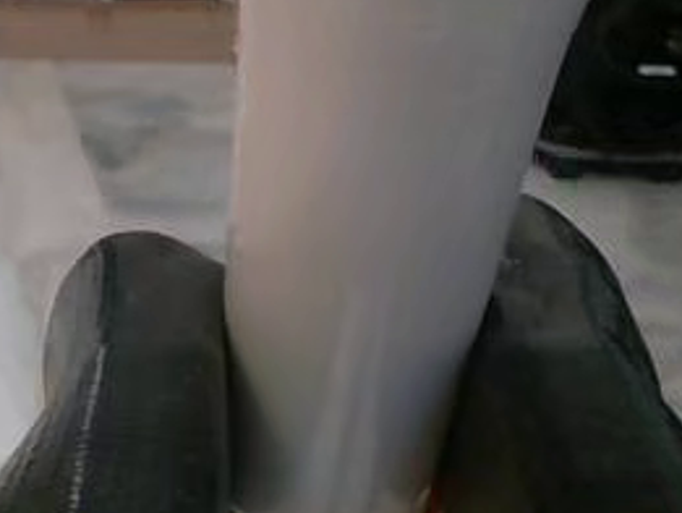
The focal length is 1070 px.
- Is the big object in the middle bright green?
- No, it's pale grey or off-white.
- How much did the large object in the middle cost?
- The photo doesn't show a price, so I can't tell what it cost.
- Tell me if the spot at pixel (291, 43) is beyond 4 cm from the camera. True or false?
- True.
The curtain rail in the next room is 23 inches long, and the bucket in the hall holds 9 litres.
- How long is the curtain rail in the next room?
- 23 inches
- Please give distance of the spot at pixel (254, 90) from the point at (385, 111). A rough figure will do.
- 1 cm.
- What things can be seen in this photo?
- A pale tapered object, two dark rounded shapes, a black item, a brown edge and a pale surface
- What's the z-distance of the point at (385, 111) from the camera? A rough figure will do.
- 6 cm.
